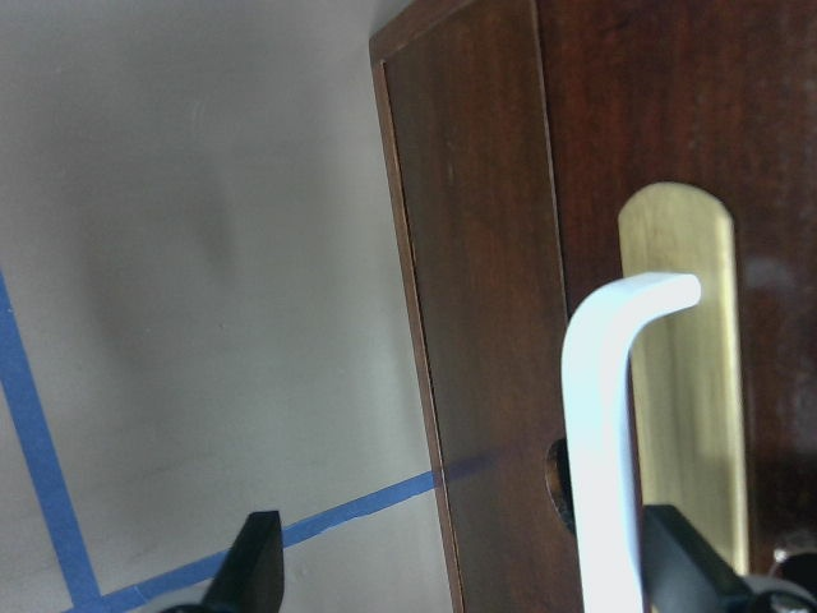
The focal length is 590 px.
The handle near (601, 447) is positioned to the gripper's right.
